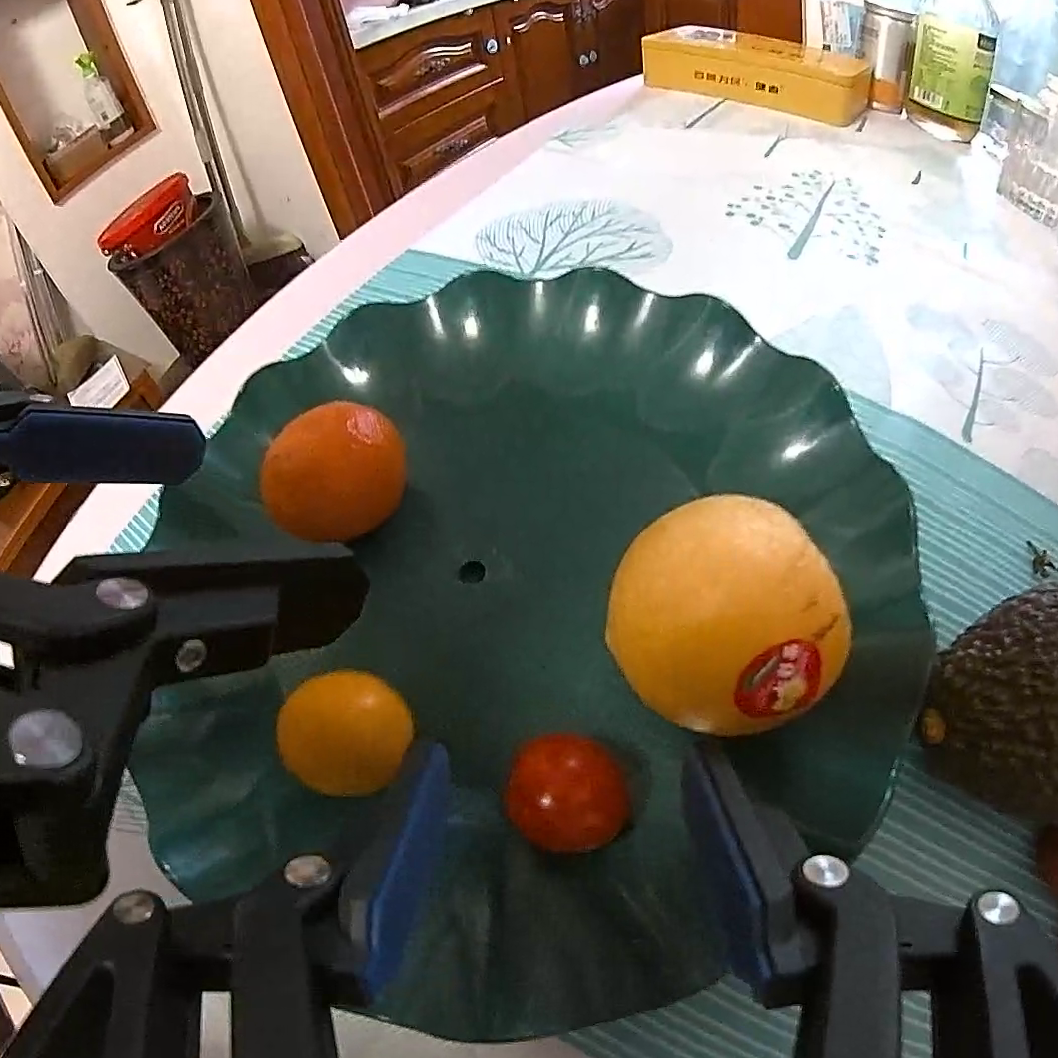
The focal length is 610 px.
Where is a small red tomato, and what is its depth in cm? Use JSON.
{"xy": [567, 794], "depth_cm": 12.5}
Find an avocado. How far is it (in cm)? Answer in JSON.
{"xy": [1050, 696], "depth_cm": 9.9}
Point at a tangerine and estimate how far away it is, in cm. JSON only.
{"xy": [332, 470], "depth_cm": 16.0}
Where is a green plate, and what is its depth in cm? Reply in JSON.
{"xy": [563, 357], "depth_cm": 20.4}
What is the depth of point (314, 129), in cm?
78.2
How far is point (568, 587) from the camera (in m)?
0.169
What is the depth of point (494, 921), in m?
0.125
